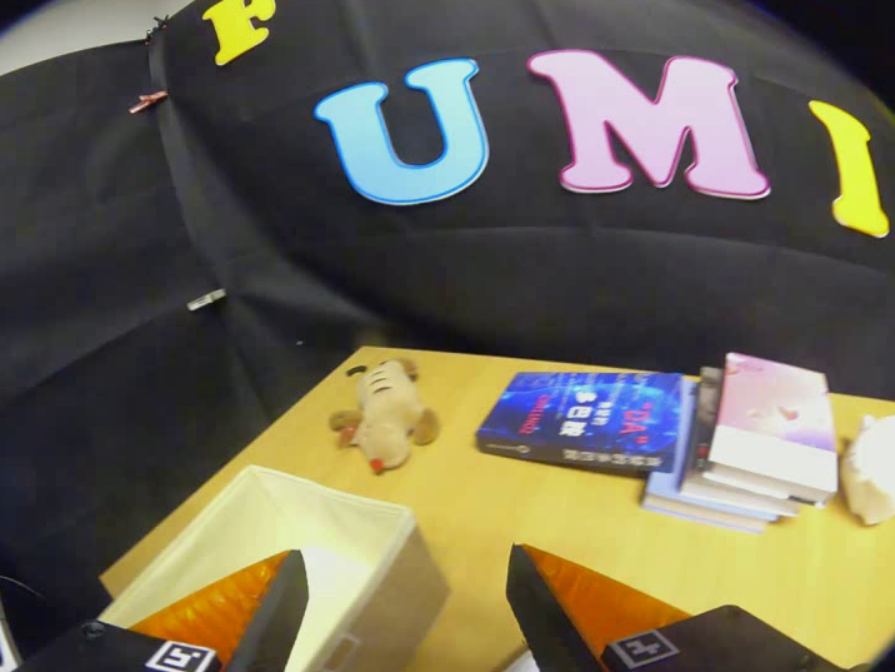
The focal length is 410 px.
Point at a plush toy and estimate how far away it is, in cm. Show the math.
Position in the image: (393, 422)
Edge pixels: (340, 436), (420, 400)
Apparent span = sqrt((420 - 340)^2 + (436 - 400)^2) = 88 px
Physical span ≈ 13.9 cm
Depth = focal length * physical span / apparent span = 410 * 13.9 / 88 = 64.8 cm
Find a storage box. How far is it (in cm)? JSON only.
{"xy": [376, 585], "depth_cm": 25.3}
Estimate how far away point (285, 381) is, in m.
1.18
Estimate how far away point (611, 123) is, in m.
0.46
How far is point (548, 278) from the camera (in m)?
0.71
